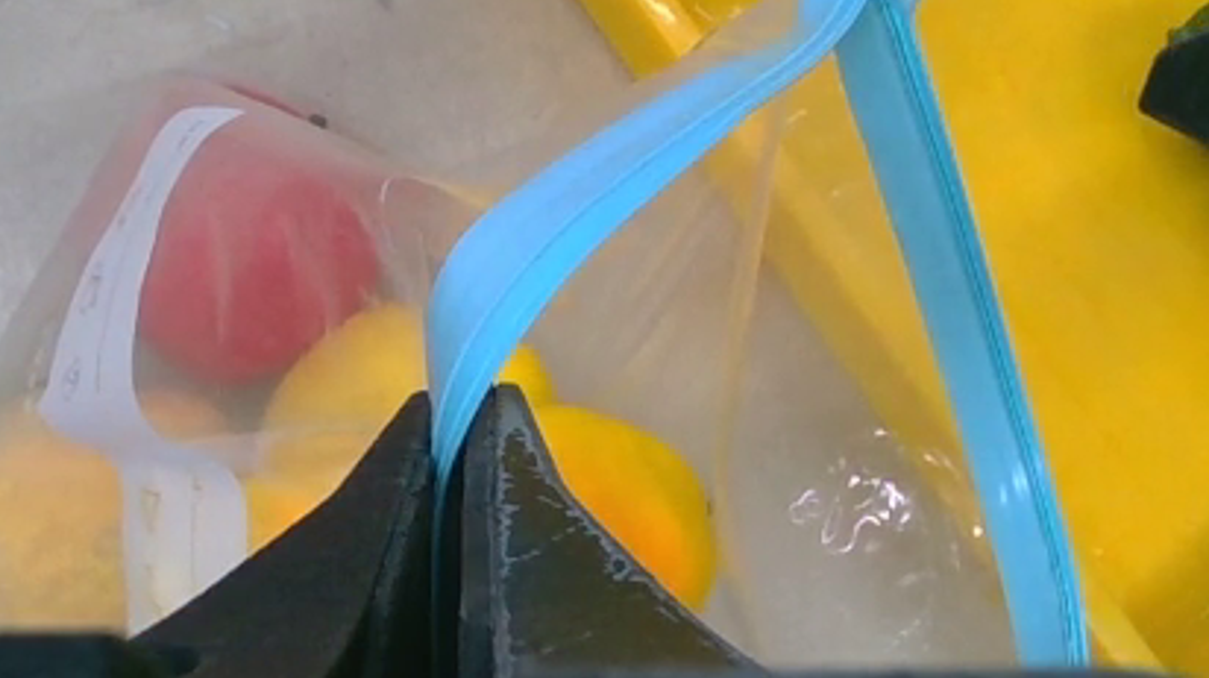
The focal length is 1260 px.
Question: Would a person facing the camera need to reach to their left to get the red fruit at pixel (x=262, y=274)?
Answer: no

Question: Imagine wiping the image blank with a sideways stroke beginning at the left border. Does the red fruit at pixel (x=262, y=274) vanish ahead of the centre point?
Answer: yes

